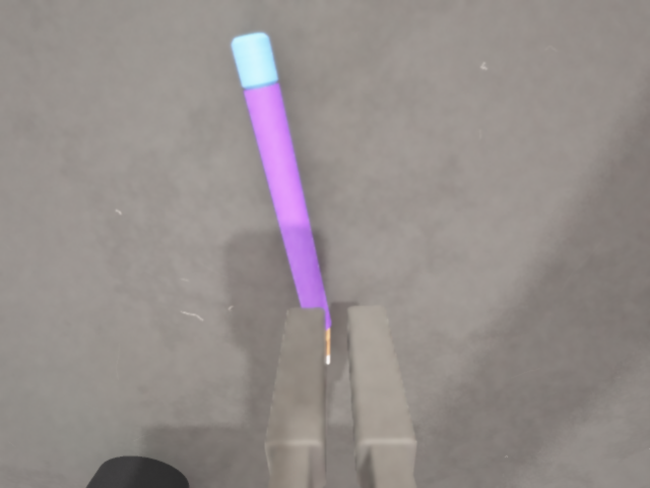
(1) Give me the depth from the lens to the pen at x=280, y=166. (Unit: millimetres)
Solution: 94mm
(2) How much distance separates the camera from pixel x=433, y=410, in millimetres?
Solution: 158mm
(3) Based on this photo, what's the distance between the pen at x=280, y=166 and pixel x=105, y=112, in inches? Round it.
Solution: 2in
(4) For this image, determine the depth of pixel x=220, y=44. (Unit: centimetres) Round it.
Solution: 9cm
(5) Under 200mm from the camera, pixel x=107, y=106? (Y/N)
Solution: Y
